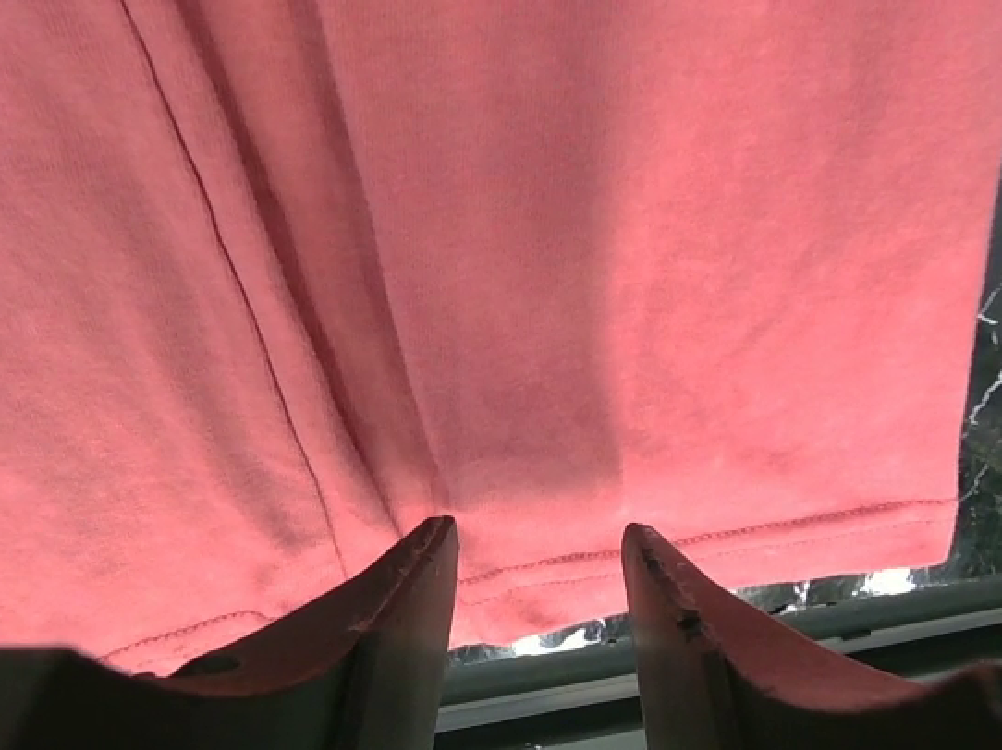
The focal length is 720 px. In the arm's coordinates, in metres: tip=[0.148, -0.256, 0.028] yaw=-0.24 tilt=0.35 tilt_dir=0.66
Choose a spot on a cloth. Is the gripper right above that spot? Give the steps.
Cloth: at (320, 276)
Going straight down, the gripper lands at: (528, 510)
Offset right in the image ~ -0.036 m
Offset up in the image ~ 0.054 m
Image right, in the arm's axes = (cos(yaw), sin(yaw)) = (cos(-0.24), sin(-0.24)) = (0.971, -0.238)
Image up, in the arm's axes = (-sin(yaw), cos(yaw)) = (0.238, 0.971)
Move = offset right * image right + offset up * image up = -0.036 * (0.971, -0.238) + 0.054 * (0.238, 0.971) = (-0.022, 0.061) m
New position = tip + move = (0.148, -0.256) + (-0.022, 0.061) = (0.126, -0.195) m
Distance to move = sqrt((-0.022)**2 + 0.061**2) = 0.065 m
Lined up (within 0.02 m)? 0.065 >= 0.02, so no
